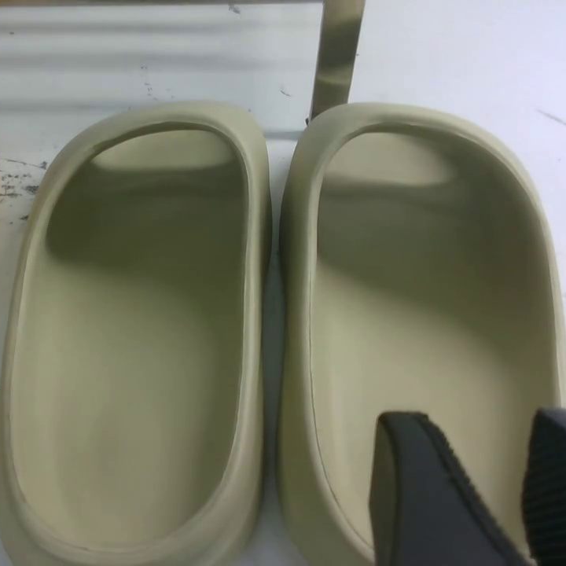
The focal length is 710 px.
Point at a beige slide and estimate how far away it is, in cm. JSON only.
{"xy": [422, 274], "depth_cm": 32.2}
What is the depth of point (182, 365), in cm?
29.4
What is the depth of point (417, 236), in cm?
33.0
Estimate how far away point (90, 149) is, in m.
0.320
